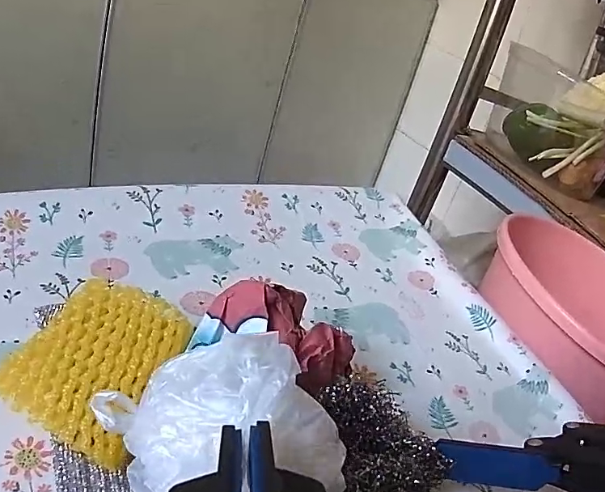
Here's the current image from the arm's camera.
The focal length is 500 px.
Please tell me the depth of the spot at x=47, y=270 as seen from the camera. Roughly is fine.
~256 mm
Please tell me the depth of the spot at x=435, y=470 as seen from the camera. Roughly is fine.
~186 mm
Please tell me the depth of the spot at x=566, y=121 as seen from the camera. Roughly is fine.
~577 mm
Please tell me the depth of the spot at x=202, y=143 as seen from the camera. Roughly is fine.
~1030 mm
